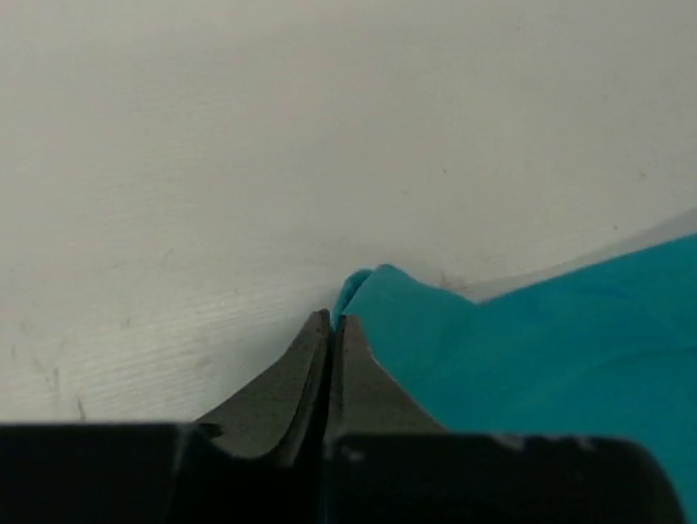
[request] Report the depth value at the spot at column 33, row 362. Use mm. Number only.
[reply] 263
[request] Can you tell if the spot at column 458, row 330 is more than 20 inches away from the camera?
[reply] No.
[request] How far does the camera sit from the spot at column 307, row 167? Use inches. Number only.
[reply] 11.8
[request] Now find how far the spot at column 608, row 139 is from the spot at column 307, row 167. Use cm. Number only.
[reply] 18.3
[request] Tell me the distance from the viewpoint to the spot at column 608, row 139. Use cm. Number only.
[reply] 33.5
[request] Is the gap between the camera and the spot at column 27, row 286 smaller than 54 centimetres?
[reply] Yes.
